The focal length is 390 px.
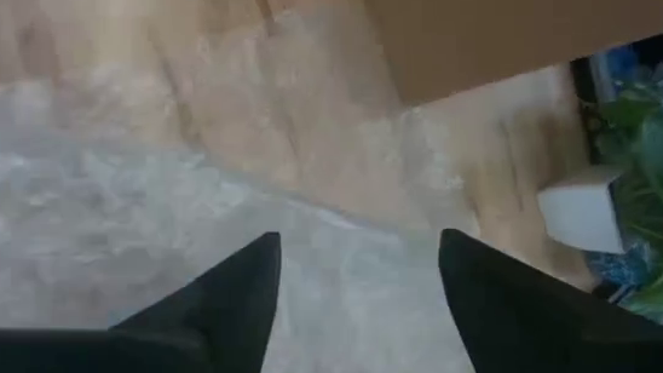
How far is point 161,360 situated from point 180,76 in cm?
20.6

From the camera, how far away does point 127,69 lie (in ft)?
0.675

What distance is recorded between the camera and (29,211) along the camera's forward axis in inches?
7.13

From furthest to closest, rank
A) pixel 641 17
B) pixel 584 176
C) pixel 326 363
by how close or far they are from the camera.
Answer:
pixel 584 176, pixel 326 363, pixel 641 17

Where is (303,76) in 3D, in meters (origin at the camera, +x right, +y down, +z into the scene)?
(-0.019, -0.073, 0.260)

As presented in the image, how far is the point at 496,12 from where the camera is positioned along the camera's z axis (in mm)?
222

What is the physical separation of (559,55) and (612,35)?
2.5cm

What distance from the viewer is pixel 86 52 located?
7.73 inches

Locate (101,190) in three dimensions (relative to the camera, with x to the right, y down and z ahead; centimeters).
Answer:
(-11.8, 0.2, 19.7)

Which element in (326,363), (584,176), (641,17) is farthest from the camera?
(584,176)

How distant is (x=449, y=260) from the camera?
0.100 metres

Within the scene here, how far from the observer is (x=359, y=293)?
27.3 centimetres

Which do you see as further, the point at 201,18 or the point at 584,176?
the point at 584,176

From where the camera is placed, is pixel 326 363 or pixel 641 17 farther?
pixel 326 363

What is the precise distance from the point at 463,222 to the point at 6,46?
320 millimetres

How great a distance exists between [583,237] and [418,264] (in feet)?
0.602

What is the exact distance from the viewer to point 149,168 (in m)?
0.209

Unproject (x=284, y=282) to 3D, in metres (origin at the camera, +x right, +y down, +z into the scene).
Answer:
(-0.029, 0.060, 0.245)

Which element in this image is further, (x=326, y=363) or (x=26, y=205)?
(x=326, y=363)

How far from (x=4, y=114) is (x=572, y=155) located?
486 mm

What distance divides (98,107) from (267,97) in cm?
9.5

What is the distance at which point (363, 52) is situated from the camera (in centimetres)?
28.7

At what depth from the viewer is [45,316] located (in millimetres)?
182
